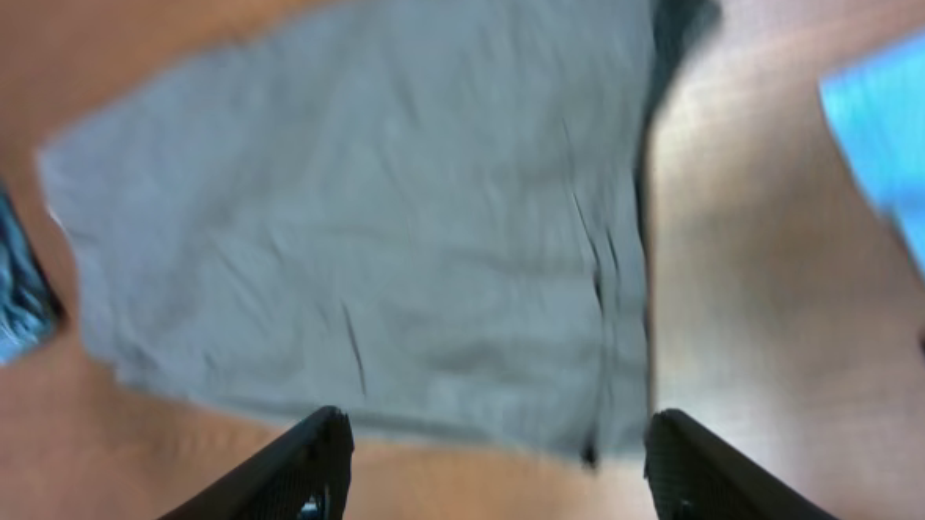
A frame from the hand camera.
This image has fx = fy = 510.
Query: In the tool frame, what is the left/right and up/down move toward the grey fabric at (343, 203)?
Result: 10.9 cm left, then 4.7 cm down
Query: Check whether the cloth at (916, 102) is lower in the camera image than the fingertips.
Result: no
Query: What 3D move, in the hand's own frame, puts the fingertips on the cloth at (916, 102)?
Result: 17.4 cm right, then 3.9 cm up, then 14.6 cm forward
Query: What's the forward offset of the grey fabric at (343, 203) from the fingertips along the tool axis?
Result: 26.0 cm
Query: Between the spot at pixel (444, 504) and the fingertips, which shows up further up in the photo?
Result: the fingertips
